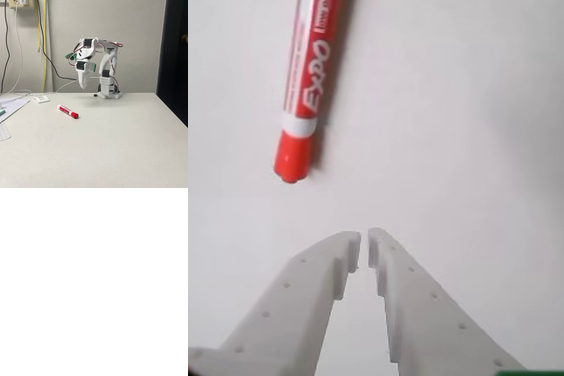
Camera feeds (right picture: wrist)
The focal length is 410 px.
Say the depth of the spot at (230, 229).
24.0 cm
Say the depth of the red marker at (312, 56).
16.0 cm
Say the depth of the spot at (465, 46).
16.2 cm
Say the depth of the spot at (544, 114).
16.7 cm
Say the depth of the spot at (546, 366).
22.9 cm
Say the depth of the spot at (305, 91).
16.7 cm
